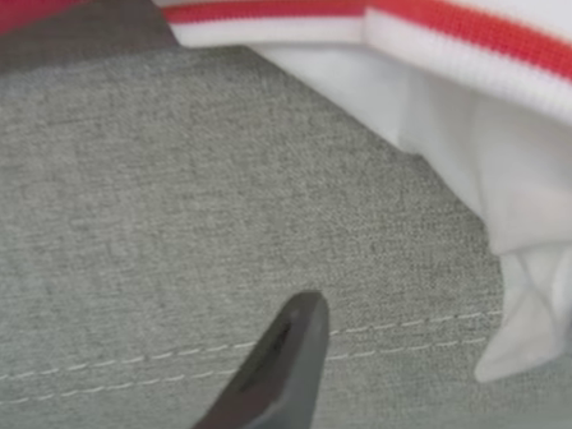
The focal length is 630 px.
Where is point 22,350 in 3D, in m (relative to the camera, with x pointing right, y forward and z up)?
(-0.054, 0.143, -0.029)

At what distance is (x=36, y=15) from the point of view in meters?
0.129

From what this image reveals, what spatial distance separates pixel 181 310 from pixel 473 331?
0.062m

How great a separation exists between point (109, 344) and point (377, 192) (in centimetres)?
6.5

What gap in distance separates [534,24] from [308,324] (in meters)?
0.053

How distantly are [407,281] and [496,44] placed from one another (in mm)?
64

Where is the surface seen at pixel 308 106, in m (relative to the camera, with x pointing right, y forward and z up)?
(0.005, 0.126, 0.021)

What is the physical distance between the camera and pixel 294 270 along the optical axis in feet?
0.437

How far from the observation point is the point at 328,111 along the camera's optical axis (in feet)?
0.412

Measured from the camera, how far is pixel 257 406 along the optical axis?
81 millimetres

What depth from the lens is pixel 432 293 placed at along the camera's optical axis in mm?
132

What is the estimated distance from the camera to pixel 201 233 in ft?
0.435

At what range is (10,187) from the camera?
0.138 metres

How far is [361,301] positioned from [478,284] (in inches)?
1.00

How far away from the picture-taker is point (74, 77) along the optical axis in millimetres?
134

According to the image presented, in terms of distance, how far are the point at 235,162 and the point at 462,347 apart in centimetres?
6.3

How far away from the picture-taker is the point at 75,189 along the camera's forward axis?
135 mm

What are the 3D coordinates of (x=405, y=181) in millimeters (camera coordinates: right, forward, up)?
(24, 126, 7)
